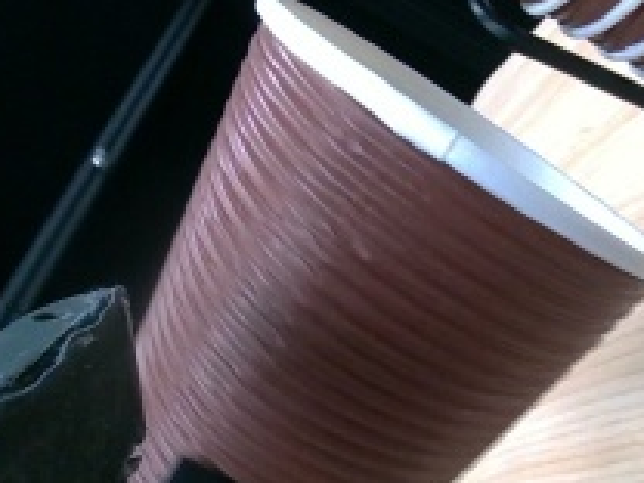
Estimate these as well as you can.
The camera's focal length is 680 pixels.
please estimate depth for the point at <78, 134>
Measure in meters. About 1.246 m.
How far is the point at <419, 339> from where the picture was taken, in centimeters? About 8.6 cm.
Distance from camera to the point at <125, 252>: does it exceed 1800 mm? No.
